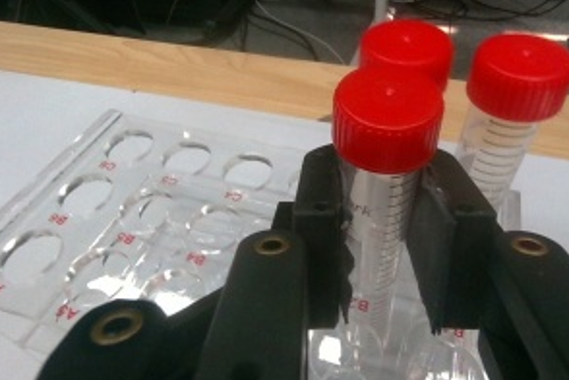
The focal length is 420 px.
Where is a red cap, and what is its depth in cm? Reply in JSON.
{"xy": [388, 111], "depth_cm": 6.5}
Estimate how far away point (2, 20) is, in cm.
125.6
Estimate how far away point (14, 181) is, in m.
0.24
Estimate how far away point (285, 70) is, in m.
0.35
